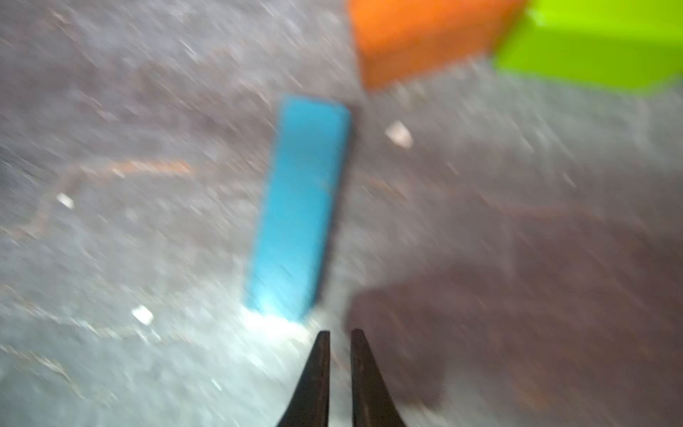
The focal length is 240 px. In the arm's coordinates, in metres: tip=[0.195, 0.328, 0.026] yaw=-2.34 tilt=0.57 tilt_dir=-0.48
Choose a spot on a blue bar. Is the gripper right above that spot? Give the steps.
Blue bar: pixel (314, 125)
Spot straight below the gripper: (345, 328)
Error right in the picture ≈ -0.011 m
Error up in the picture ≈ 0.085 m
Picture right, in the arm's axes = (cos(yaw), sin(yaw)) = (cos(-2.34), sin(-2.34)) = (-0.696, -0.718)
Picture up, in the arm's axes = (-sin(yaw), cos(yaw)) = (0.718, -0.696)
Move = error right * picture right + error up * picture up = -0.011 * (-0.696, -0.718) + 0.085 * (0.718, -0.696) = (0.069, -0.051) m
New position = tip + move = (0.195, 0.328) + (0.069, -0.051) = (0.264, 0.277) m
Distance to move = sqrt(0.069^2 + (-0.051)^2) = 0.086 m
Lined up (within 0.02 m)? 0.086 >= 0.02, so no
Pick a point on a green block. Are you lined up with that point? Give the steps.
Green block: pixel (608, 43)
Spot straight below the gripper: (345, 328)
Error right in the picture ≈ 0.095 m
Error up in the picture ≈ 0.103 m
Picture right, in the arm's axes = (cos(yaw), sin(yaw)) = (cos(-2.34), sin(-2.34)) = (-0.696, -0.718)
Picture up, in the arm's axes = (-sin(yaw), cos(yaw)) = (0.718, -0.696)
Move = error right * picture right + error up * picture up = 0.095 * (-0.696, -0.718) + 0.103 * (0.718, -0.696) = (0.008, -0.140) m
New position = tip + move = (0.195, 0.328) + (0.008, -0.140) = (0.203, 0.188) m
Distance to move = sqrt(0.008^2 + (-0.140)^2) = 0.140 m
Lined up (within 0.02 m)? 0.140 >= 0.02, so no
